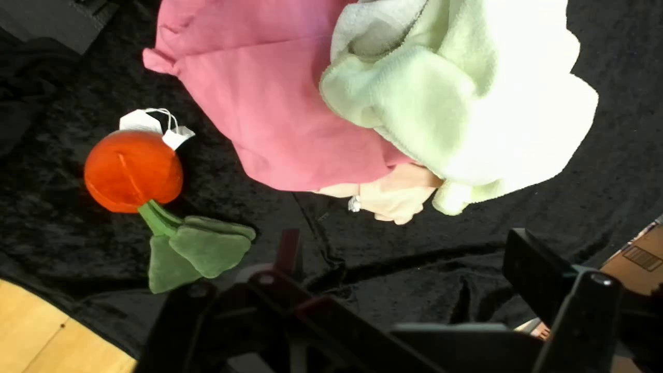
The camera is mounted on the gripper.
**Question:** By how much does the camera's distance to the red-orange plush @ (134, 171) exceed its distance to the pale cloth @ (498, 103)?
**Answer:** approximately 83 mm

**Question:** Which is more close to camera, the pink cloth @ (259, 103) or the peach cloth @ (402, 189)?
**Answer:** the pink cloth

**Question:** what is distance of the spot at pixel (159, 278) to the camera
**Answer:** approximately 402 mm

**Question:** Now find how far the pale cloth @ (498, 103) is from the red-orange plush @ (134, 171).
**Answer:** approximately 291 mm

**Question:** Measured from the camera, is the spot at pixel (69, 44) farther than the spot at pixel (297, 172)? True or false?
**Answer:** true

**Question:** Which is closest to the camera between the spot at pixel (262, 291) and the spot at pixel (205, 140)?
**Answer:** the spot at pixel (262, 291)

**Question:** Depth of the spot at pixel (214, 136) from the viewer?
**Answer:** approximately 388 mm

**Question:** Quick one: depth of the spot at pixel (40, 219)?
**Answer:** approximately 398 mm

